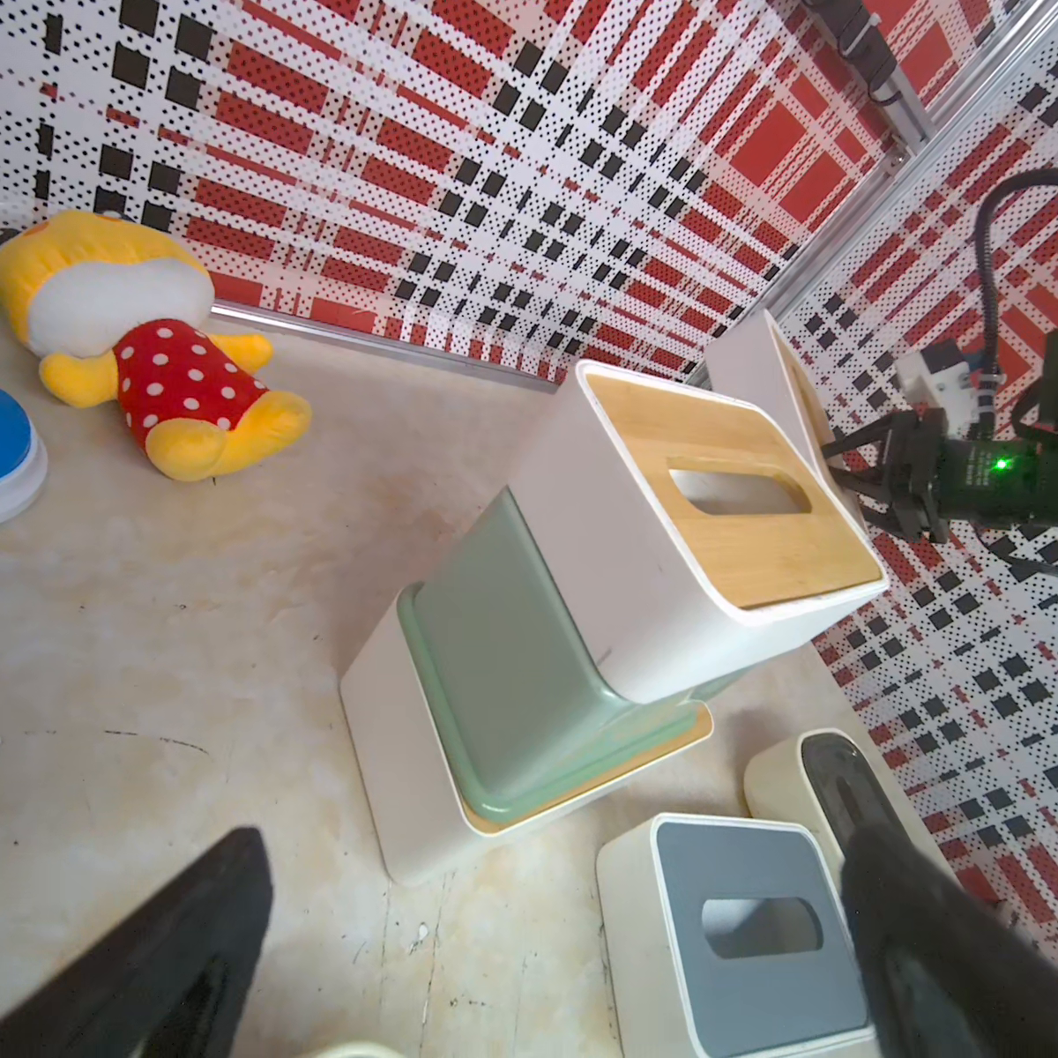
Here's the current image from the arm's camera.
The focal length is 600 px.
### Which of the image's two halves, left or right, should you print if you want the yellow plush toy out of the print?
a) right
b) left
a

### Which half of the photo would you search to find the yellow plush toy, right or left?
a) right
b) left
b

